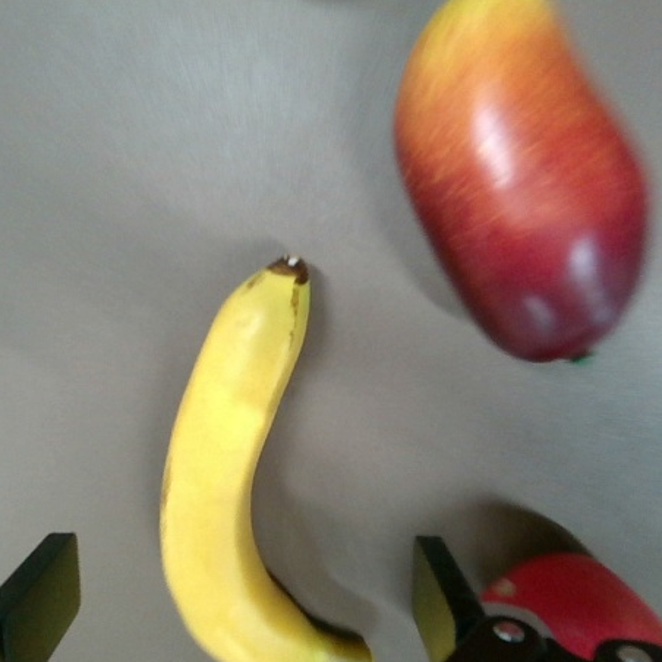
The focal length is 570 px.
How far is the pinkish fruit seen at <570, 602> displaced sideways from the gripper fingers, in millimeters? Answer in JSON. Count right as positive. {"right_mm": 113}
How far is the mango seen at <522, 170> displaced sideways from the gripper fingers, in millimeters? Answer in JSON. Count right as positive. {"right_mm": 81}
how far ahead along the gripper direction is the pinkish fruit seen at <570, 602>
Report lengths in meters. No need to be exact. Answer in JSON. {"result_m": 0.03}
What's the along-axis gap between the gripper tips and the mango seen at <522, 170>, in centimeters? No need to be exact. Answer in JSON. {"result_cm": 1}
